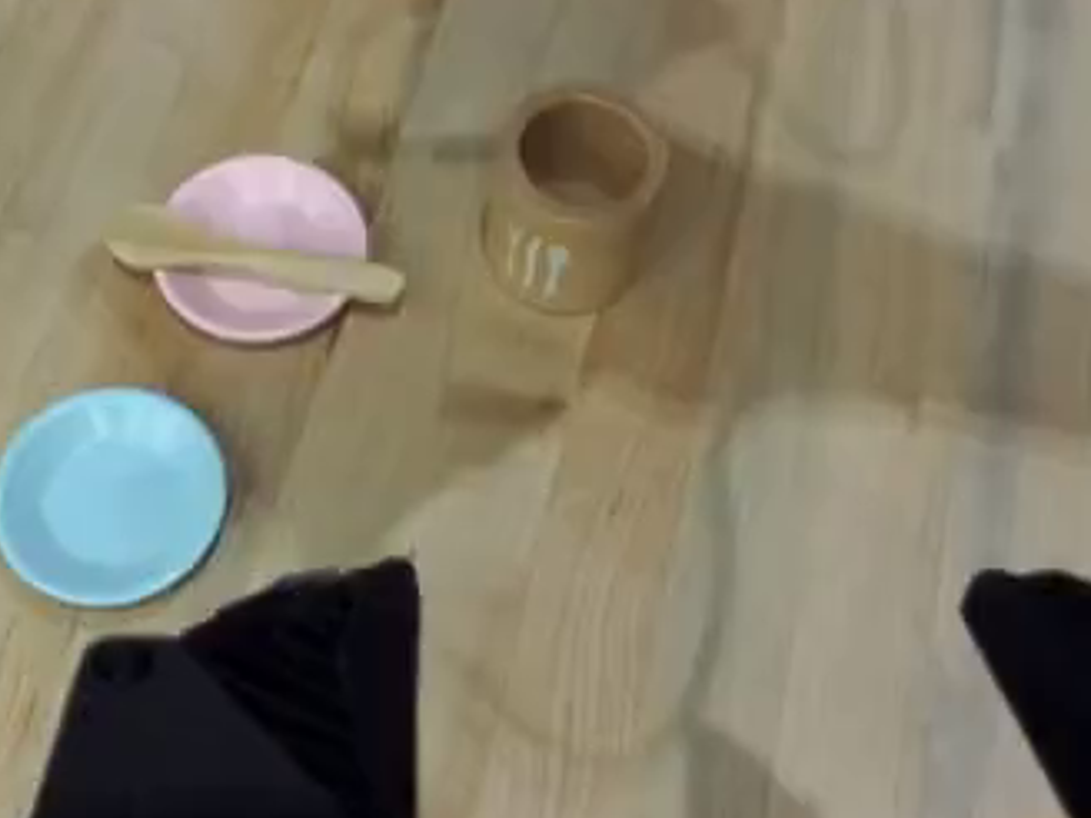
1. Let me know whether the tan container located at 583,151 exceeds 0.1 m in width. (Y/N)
N.
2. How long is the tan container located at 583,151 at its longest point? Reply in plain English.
That's around 0.076 m.
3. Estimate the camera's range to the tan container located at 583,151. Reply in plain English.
That's 0.428 m.
